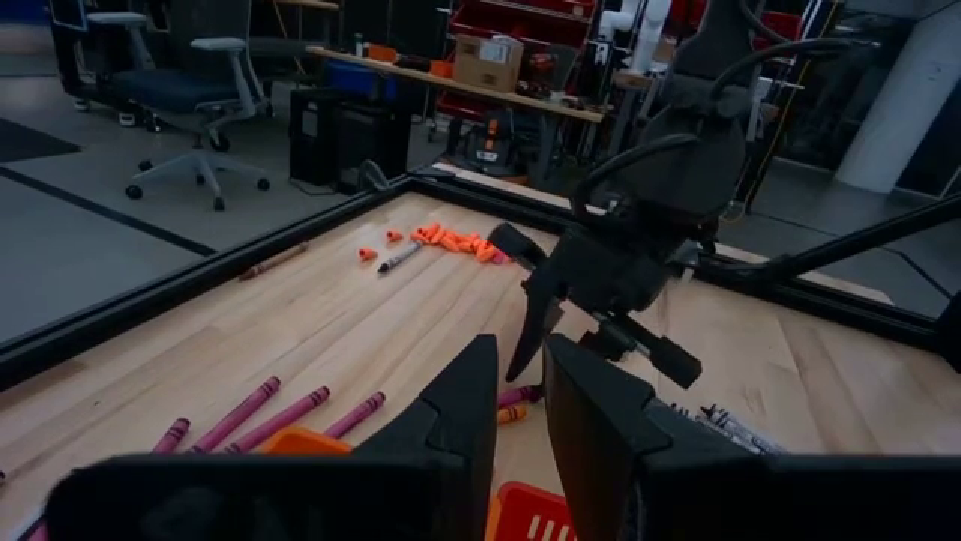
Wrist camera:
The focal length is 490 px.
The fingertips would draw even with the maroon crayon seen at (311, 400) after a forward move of 18.1 centimetres.
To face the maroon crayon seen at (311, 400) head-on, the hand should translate 12.7 centimetres to the left and 13.5 centimetres down.
